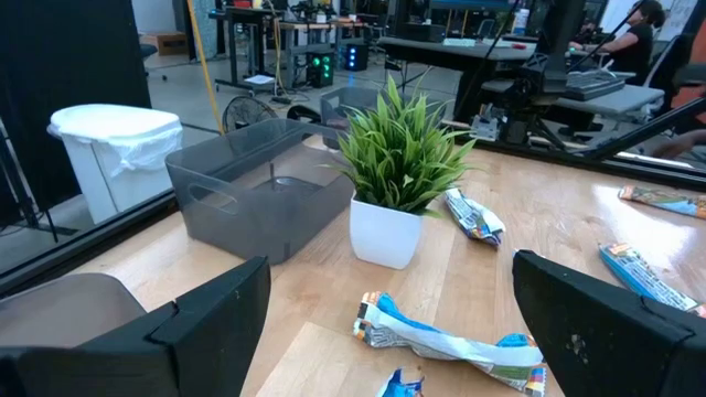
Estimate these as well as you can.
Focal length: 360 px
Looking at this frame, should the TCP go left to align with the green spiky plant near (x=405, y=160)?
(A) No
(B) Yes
A

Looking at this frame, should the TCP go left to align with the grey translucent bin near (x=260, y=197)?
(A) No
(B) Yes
B

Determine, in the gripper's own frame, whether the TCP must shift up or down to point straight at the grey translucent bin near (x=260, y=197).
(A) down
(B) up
A

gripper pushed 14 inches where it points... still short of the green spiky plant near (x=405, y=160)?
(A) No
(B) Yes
A

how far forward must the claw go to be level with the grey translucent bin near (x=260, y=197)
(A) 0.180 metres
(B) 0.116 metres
A

